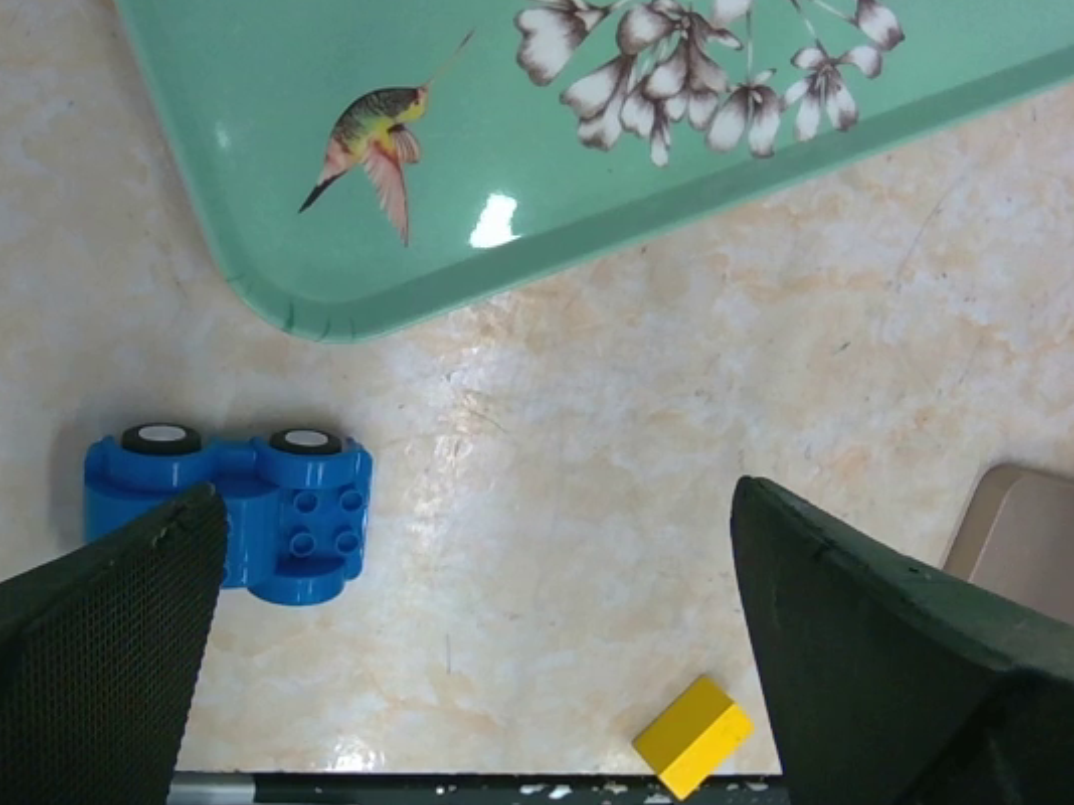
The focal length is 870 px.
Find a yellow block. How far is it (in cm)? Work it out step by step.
Pixel: (698, 729)
Opposite edges: (655, 773), (731, 700)
Size in pixels = √((731 − 655)² + (773 − 700)²) = 105 px
Actual size ≈ 4.9 cm
Distance = focal length × actual size ÷ size in pixels = 870 × 4.9 ÷ 105 = 40.6 cm
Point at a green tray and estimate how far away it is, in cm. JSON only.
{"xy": [324, 11], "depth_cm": 27.6}
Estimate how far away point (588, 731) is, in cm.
41.1
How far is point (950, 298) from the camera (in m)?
0.420
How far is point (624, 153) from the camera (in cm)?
32.9
